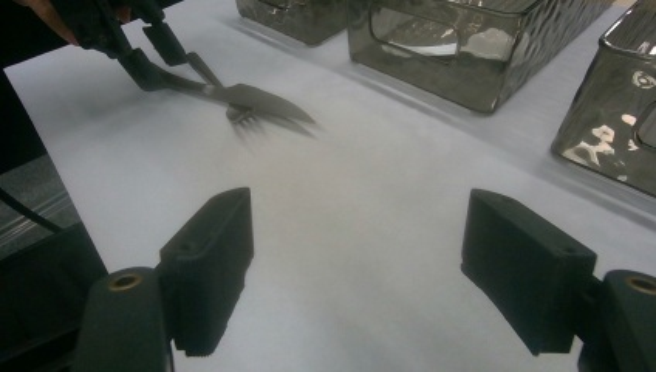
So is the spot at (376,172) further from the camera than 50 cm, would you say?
No.
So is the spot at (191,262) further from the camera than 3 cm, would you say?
Yes.
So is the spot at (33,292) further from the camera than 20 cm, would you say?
Yes.
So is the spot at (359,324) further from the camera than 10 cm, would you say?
Yes.
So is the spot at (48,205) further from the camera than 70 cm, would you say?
Yes.
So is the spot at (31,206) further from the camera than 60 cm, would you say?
Yes.
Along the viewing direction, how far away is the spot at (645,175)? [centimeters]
19 cm.
